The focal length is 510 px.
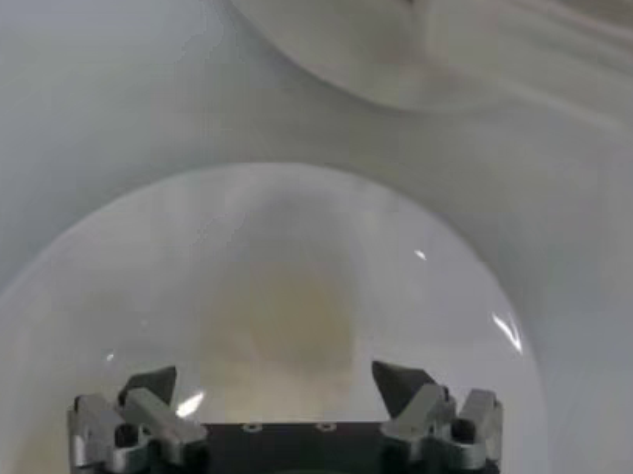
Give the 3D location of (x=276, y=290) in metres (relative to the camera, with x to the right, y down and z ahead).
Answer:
(-0.021, 0.027, 0.260)

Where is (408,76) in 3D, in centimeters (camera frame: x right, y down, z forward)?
(5.0, -8.8, 29.4)

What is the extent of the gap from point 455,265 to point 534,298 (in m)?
0.081

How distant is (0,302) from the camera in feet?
0.641

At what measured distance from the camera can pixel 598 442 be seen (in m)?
0.343

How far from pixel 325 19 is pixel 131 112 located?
4.44 inches

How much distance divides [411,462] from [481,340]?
0.500 feet

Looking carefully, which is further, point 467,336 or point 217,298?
point 467,336

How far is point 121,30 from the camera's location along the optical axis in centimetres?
24.7

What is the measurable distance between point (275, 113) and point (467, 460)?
19.3 centimetres

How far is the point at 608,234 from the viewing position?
0.356 metres

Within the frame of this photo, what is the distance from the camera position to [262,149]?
0.272 m

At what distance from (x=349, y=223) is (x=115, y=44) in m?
0.147

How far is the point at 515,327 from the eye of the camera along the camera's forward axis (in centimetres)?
29.0

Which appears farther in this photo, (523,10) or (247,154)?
(247,154)

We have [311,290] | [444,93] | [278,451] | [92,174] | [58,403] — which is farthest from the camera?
[444,93]

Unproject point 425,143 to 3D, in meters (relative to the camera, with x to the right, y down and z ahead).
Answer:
(0.062, -0.054, 0.309)

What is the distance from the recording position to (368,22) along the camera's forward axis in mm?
281

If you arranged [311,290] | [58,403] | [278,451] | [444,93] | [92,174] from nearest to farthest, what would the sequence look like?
[278,451] < [58,403] < [92,174] < [311,290] < [444,93]

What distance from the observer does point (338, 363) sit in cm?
27.4

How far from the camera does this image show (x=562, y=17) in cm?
16.0

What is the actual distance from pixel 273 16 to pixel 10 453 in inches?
9.57

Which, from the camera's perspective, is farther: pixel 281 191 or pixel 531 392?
pixel 531 392
